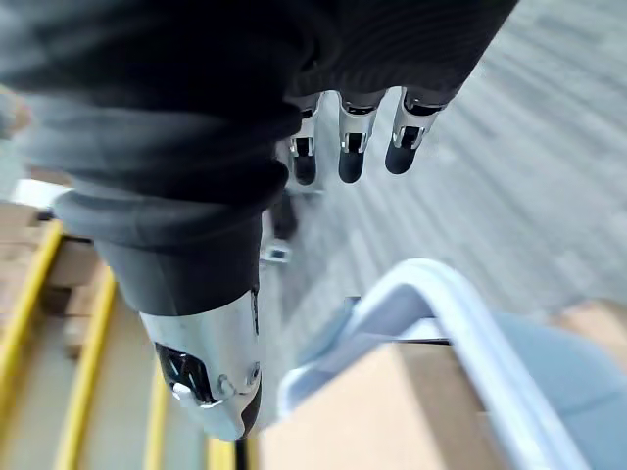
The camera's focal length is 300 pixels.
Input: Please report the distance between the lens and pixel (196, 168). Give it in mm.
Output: Its depth is about 48 millimetres.
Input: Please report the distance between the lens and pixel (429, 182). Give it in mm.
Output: Its depth is about 950 millimetres.
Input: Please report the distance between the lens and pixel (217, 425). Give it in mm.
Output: Its depth is about 111 millimetres.
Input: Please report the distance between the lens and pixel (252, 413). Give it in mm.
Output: Its depth is about 117 millimetres.
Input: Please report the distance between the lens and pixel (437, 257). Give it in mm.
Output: Its depth is about 887 millimetres.
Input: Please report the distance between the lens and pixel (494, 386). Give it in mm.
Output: Its depth is about 192 millimetres.
